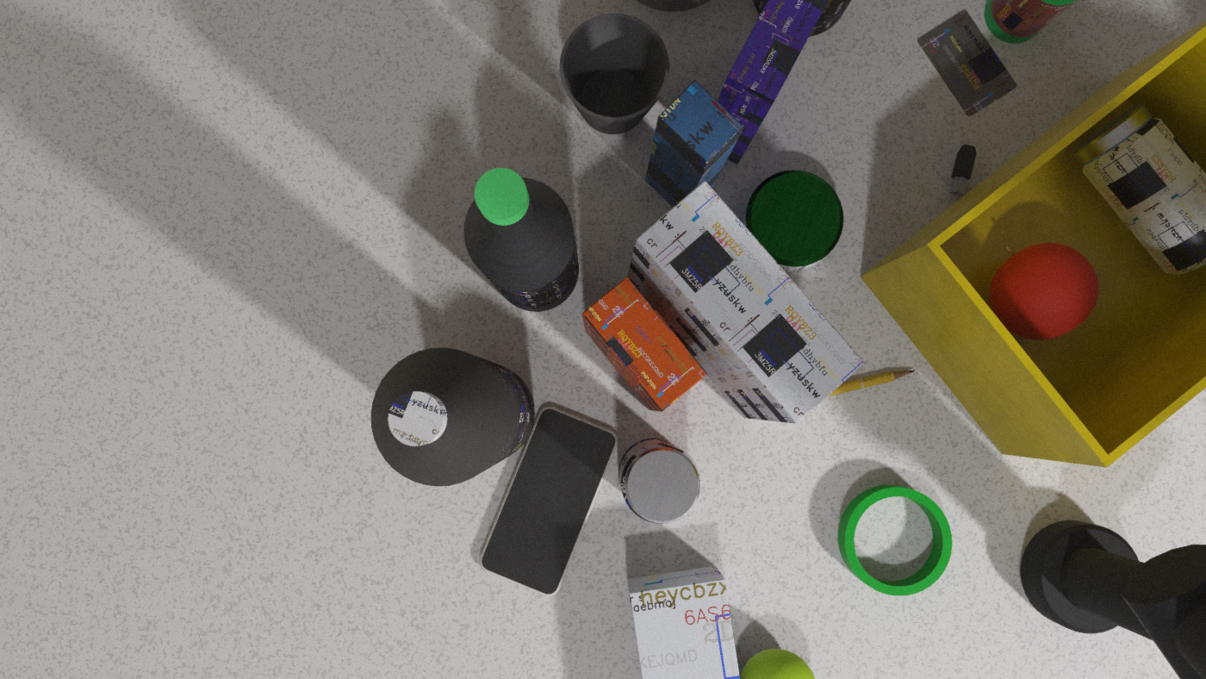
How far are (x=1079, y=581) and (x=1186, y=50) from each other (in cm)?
41.3

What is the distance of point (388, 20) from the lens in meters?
0.842

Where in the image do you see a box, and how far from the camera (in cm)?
[642,346], 64.8 cm

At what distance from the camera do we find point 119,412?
817 millimetres

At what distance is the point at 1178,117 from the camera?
2.626 feet

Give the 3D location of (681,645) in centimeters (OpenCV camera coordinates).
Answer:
(6.4, 24.7, 74.6)

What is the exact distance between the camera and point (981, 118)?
2.750ft

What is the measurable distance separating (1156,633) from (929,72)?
49.8cm

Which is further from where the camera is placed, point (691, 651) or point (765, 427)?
point (765, 427)

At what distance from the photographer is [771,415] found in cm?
66.9

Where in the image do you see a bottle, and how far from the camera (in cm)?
[449, 415], 52.8 cm

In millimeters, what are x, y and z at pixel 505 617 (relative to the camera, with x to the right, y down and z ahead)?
(-85, 243, 806)

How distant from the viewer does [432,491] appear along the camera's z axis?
0.813 metres

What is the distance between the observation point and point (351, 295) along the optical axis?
82.5cm

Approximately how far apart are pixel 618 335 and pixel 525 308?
0.563 feet

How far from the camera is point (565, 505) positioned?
805mm

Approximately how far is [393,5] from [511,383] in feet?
1.311

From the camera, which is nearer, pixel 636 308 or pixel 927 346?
pixel 636 308

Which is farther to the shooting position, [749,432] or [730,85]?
[749,432]
